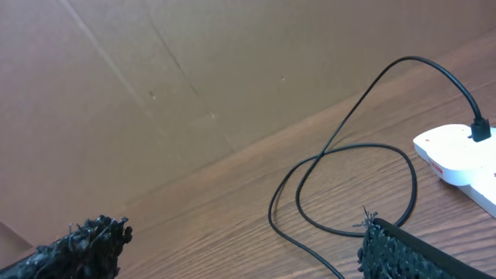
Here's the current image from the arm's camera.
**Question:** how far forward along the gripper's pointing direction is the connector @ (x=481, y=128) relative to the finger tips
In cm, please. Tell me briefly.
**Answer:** I'd say 16.1 centimeters.

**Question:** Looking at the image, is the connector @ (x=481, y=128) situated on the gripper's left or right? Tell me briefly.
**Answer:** Right, judging by the image.

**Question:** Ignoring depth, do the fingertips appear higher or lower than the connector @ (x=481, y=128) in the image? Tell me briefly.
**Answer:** The fingertips are lower in the image.

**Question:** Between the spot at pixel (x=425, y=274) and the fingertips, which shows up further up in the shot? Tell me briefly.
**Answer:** In the shot, the fingertips appear further up.

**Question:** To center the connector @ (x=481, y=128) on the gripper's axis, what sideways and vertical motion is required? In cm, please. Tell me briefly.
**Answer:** It's 23.5 centimeters right and 2.3 centimeters down.

